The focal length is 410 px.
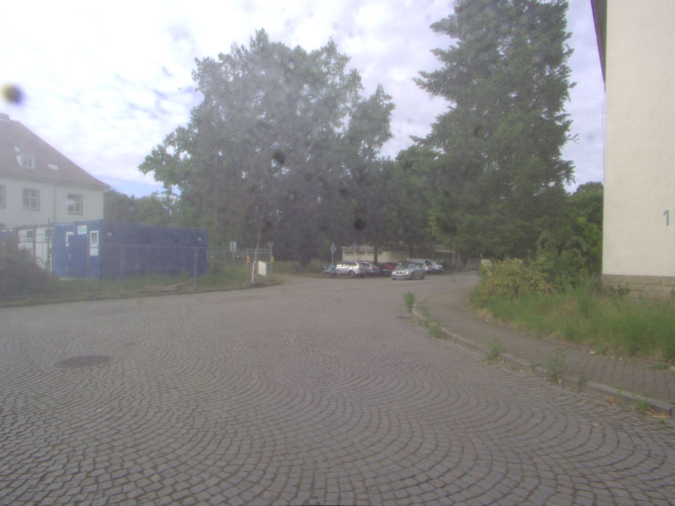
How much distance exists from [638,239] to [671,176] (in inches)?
80.9

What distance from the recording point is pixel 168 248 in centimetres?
2163

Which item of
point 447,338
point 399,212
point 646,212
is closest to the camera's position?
point 447,338

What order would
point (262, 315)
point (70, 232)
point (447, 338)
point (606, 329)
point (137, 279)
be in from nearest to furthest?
1. point (606, 329)
2. point (447, 338)
3. point (262, 315)
4. point (137, 279)
5. point (70, 232)

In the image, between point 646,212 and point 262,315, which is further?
point 646,212

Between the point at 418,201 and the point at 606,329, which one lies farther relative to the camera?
the point at 418,201

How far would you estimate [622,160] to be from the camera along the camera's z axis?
1408 centimetres

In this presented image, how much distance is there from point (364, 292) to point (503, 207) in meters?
7.70

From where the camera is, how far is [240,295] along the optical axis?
54.6 feet

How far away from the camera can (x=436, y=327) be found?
30.4ft

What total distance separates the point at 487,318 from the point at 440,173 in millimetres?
7416

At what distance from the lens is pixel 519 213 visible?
17722mm

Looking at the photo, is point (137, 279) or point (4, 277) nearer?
point (4, 277)

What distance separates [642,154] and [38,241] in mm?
28085

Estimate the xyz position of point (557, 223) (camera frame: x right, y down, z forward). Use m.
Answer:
(7.93, -1.02, 15.21)

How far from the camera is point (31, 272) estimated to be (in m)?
14.7

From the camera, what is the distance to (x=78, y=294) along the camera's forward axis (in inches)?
625

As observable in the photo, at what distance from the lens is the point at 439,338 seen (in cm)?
914

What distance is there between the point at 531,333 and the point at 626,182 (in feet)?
27.5

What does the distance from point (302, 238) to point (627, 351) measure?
41.2 m

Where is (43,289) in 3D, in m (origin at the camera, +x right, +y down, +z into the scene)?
(-10.81, 1.30, 14.87)

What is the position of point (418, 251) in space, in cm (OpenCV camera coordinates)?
(1301, -27, 6701)

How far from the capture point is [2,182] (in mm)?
40538
